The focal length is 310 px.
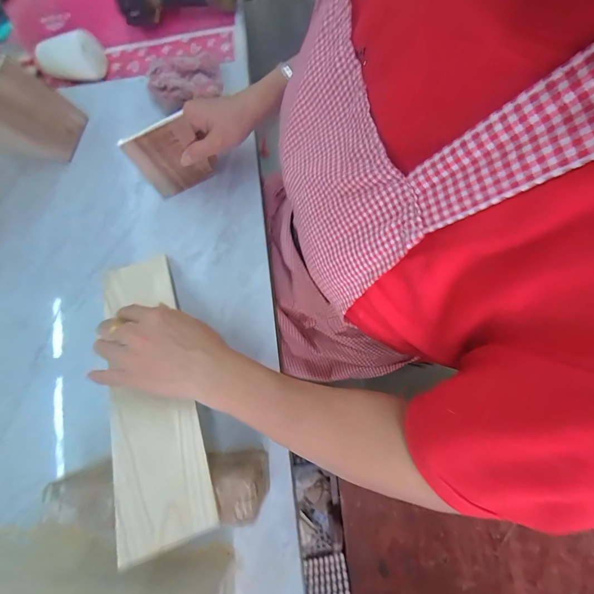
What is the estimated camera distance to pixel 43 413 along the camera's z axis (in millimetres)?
433

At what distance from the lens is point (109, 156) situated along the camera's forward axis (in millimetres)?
501

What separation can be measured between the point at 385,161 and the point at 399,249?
0.049 metres

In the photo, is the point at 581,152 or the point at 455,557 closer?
the point at 581,152

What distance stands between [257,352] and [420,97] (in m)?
0.341

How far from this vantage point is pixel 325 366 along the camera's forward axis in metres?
0.473

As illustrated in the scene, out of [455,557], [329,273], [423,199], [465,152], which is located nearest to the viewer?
[465,152]

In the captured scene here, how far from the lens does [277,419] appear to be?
27.9 cm

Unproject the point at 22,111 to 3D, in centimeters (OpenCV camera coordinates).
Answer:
(-39.7, -26.9, 45.1)

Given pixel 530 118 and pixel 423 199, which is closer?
pixel 530 118

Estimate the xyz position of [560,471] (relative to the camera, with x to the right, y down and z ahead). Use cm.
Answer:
(11.4, 7.5, 13.5)

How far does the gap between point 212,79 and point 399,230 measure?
496mm

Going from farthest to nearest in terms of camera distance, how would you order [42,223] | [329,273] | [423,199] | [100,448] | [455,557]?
[455,557], [42,223], [100,448], [329,273], [423,199]

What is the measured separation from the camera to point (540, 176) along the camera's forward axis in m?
0.114

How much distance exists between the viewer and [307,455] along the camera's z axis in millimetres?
264

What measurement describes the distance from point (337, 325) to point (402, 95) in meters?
0.296

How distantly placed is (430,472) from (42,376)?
0.496 metres

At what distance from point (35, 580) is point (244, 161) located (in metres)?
0.613

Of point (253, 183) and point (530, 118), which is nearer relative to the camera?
point (530, 118)

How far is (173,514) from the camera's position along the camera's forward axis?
279 millimetres

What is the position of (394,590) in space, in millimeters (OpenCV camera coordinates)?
(173, 522, 555)

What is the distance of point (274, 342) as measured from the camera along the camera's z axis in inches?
16.74

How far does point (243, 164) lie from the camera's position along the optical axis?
486mm
